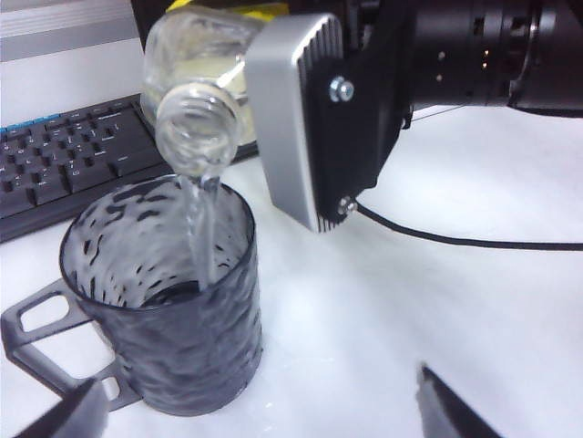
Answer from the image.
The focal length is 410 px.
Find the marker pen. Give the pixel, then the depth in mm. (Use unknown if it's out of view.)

unknown

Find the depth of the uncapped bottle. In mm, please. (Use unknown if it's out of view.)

140 millimetres

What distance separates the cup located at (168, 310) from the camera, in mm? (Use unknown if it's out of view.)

146 millimetres

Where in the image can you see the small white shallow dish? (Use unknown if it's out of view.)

unknown

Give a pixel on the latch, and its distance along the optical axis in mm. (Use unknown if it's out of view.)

unknown

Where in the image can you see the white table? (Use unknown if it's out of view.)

(411, 300)

